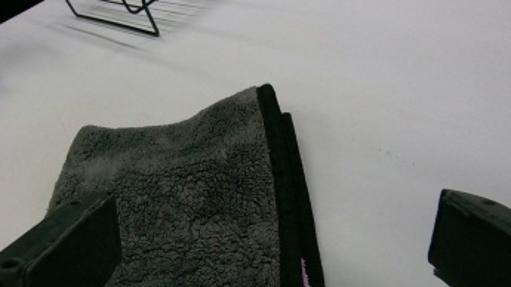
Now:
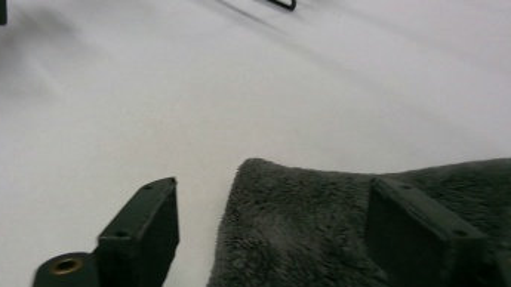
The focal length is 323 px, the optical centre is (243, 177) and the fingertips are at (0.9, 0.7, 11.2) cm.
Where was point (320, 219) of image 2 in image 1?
[128, 155]
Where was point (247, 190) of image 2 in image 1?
[79, 145]
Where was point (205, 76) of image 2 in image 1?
[88, 91]
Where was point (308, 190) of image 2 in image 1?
[123, 139]
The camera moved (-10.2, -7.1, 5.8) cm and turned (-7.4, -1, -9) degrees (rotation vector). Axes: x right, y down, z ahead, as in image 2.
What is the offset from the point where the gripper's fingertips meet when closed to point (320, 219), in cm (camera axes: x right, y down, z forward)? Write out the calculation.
Same point in image 1: (128, 155)
Lens distortion: small
With the camera's turn undone = (128, 155) rotated by (7.4, 1, 9) degrees = (140, 95)
Shift in x = 140 - 320 = -180 px
Pixels from centre = 140 - 243 = -103 px
Depth = (focal length * move right - pixels from centre * move ahead) / shift = (323 * (-10.2) - (-103) * 5.8) / (-180) = (-3294.6 - (-597.4)) / (-180) = -2697.2 / (-180) = 15.0 cm
Right of the camera = (x - centre x) * depth / focal length = (320 - 243) * 15.0 / 323 = 3.6 cm
Down from the camera = (y - centre y) * depth / focal length = (219 - 177) * 15.0 / 323 = 2.0 cm
From the fingertips = (right, down, depth) - fingertips = (3.6, 2.0, 15.0) - (0.9, 0.7, 11.2) = (2.7, 1.3, 3.8) cm
Between the fingers? no
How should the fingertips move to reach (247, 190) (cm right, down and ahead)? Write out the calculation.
Same point in image 1: (79, 145)
Lens distortion: small
With the camera's turn undone = (79, 145) rotated by (7.4, 1, 9) degrees = (92, 77)
Shift in x = 92 - 247 = -155 px
Pixels from centre = 92 - 243 = -151 px
Depth = (focal length * move right - pixels from centre * move ahead) / shift = (323 * (-10.2) - (-151) * 5.8) / (-155) = (-3294.6 - (-875.8)) / (-155) = -2418.8 / (-155) = 15.6 cm
Right of the camera = (x - centre x) * depth / focal length = (247 - 243) * 15.6 / 323 = 0.2 cm
Down from the camera = (y - centre y) * depth / focal length = (190 - 177) * 15.6 / 323 = 0.6 cm
From the fingertips = (right, down, depth) - fingertips = (0.2, 0.6, 15.6) - (0.9, 0.7, 11.2) = (-0.7, -0.1, 4.4) cm
Between the fingers? no
